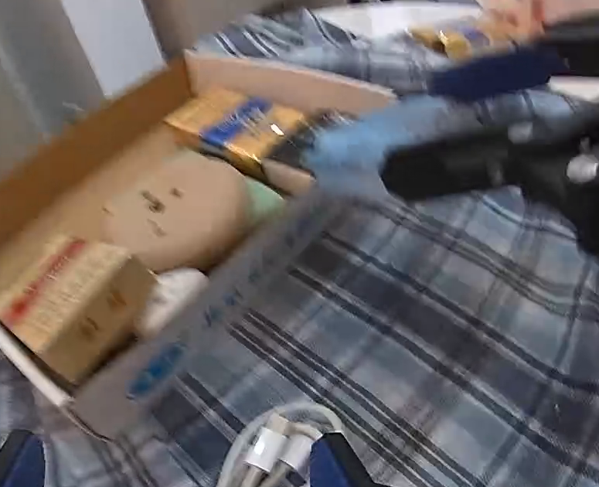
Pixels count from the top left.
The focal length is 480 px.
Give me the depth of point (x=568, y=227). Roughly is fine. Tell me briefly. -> About 0.23 m from the camera.
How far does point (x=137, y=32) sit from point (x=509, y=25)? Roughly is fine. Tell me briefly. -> Approximately 1.08 m.
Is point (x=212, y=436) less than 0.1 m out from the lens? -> No
